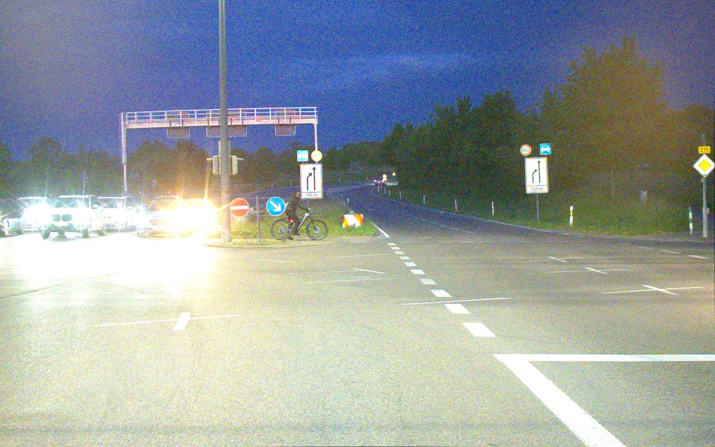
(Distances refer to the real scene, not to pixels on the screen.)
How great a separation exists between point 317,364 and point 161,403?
2526mm

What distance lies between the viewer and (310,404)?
374 inches

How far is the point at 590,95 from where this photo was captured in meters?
71.1

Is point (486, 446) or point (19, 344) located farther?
point (19, 344)

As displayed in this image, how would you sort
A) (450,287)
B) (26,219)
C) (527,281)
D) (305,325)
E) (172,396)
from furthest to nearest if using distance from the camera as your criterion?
1. (26,219)
2. (527,281)
3. (450,287)
4. (305,325)
5. (172,396)

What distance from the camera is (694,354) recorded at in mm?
12761

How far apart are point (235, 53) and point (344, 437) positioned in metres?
35.0

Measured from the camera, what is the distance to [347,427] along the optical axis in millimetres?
8511

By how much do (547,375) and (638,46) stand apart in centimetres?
6043

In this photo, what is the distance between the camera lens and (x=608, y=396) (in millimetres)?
9981

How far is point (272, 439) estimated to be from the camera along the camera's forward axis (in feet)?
26.7

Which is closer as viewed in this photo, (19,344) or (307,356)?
(307,356)

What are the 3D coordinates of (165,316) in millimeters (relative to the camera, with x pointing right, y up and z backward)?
(-2475, -1270, -16662)

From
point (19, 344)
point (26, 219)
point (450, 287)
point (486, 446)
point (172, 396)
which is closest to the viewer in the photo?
point (486, 446)

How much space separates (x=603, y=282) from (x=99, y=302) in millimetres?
9587

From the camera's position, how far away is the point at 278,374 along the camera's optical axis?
1115cm

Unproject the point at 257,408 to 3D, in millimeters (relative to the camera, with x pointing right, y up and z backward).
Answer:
(-712, -1368, -9261)

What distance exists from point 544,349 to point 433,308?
503 centimetres

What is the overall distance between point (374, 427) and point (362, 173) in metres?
64.4

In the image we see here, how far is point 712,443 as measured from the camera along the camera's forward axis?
317 inches

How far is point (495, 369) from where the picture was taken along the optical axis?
1154 cm

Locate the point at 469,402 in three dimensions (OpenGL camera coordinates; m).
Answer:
(0.86, -1.38, -9.61)

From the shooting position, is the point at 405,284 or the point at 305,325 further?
the point at 405,284
